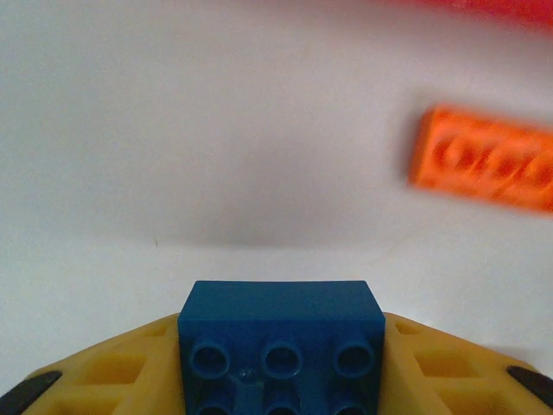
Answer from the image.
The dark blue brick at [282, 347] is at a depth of 7.3 centimetres.
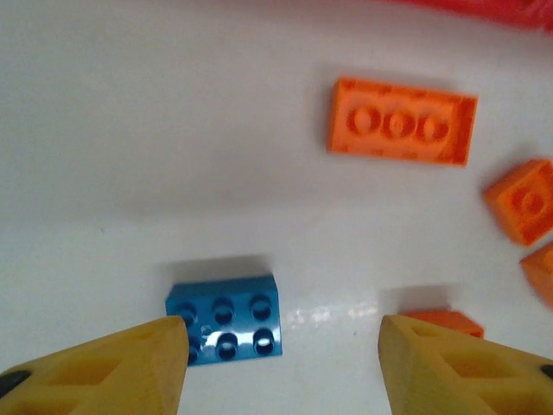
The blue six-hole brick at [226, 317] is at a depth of 14.5 centimetres.
